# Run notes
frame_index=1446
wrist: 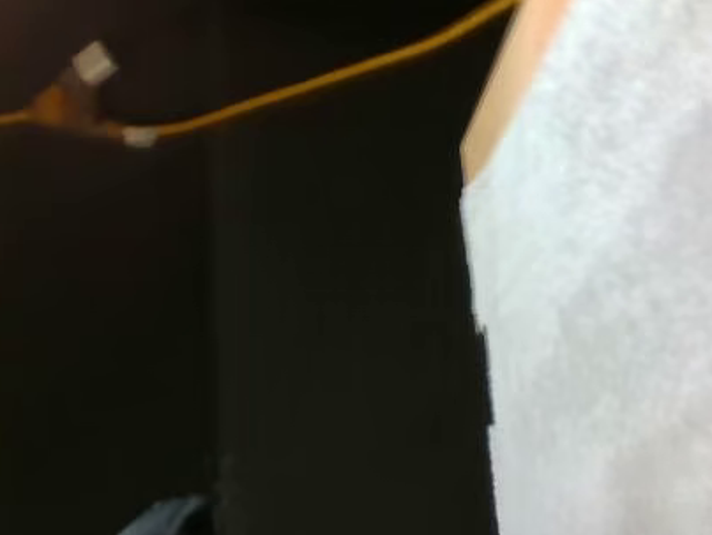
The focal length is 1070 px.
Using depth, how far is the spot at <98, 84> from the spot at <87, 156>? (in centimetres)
About 7.5 cm
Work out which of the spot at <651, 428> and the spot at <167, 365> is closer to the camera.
The spot at <651, 428>
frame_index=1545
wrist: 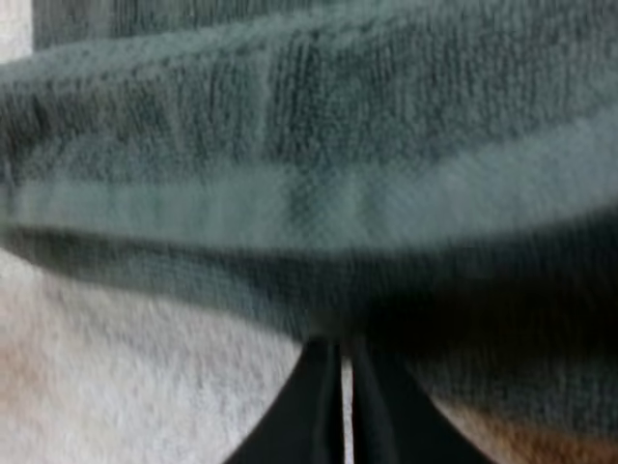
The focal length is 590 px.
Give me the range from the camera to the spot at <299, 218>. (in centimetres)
About 12.9 cm
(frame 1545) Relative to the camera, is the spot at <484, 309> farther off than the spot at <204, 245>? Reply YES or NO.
NO
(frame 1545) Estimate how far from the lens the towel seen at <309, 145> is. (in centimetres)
About 13.0 cm
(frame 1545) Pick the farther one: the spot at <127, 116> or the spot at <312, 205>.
The spot at <127, 116>
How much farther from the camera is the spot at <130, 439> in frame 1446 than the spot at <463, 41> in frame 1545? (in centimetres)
99.9 cm
